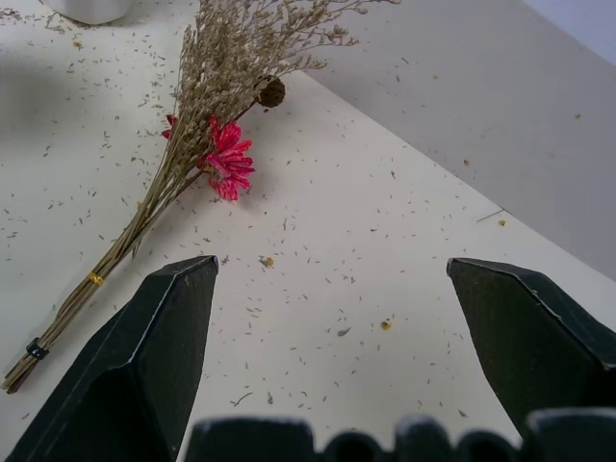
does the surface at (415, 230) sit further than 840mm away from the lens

No

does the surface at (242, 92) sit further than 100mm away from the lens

Yes

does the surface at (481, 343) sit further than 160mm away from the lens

No

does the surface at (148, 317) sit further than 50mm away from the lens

Yes

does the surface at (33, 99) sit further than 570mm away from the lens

No

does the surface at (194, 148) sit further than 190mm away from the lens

Yes

